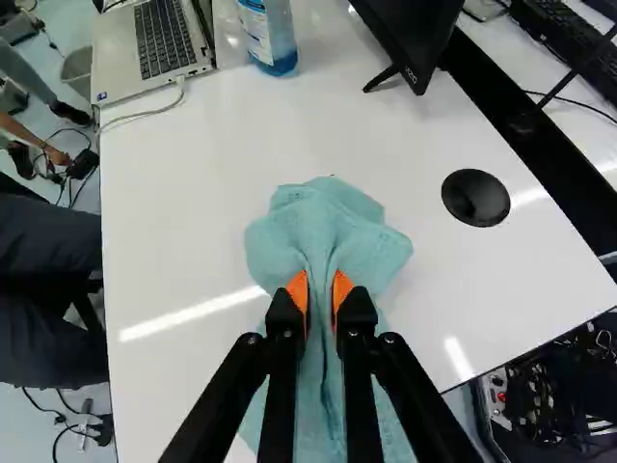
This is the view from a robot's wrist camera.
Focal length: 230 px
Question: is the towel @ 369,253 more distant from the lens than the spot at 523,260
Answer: No

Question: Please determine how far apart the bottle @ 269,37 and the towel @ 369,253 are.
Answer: Straight-line distance, the bottle @ 269,37 to the towel @ 369,253: 0.373 meters.

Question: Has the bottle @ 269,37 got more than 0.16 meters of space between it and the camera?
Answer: Yes

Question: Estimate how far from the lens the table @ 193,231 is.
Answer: Along the camera's viewing axis, the table @ 193,231 is 0.305 meters out.

